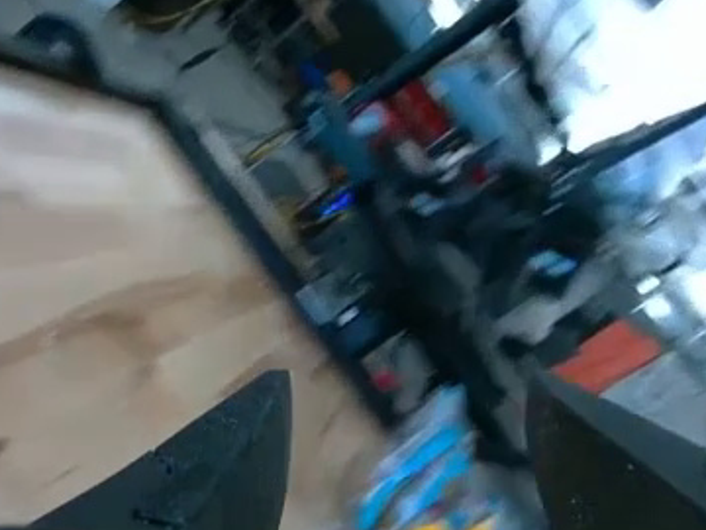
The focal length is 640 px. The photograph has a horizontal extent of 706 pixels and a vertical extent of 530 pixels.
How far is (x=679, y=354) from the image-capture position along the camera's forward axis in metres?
4.666

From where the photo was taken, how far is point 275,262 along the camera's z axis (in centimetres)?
76.3

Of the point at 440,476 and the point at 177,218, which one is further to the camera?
the point at 177,218

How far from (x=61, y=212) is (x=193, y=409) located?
0.169 meters

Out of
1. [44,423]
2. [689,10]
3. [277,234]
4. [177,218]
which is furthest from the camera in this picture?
[689,10]

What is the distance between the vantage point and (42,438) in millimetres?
309

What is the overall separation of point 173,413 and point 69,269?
11.7 cm

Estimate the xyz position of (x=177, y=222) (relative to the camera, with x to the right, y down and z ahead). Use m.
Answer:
(-0.171, -0.041, 0.620)

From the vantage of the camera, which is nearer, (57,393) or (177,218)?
(57,393)

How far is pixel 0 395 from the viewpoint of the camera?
30.4 centimetres

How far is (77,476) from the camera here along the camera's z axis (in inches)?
12.29

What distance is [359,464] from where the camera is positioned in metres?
0.624

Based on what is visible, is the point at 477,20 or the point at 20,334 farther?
the point at 477,20

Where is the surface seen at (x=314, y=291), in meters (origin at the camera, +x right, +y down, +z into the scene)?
(-0.047, 0.033, 0.788)

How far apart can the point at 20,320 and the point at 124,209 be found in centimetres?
21.0

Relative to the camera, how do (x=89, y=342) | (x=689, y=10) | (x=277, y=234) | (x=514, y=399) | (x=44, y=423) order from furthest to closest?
(x=689, y=10) > (x=514, y=399) > (x=277, y=234) > (x=89, y=342) > (x=44, y=423)

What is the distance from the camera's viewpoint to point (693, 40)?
3.621 meters

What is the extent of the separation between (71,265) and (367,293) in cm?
40.8

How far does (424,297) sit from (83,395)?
454 millimetres

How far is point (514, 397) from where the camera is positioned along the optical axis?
1098 millimetres

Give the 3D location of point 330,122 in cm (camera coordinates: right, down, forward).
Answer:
(-4.2, -26.2, 118.6)

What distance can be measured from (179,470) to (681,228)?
5.242 m

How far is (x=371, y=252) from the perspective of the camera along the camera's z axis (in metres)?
0.843
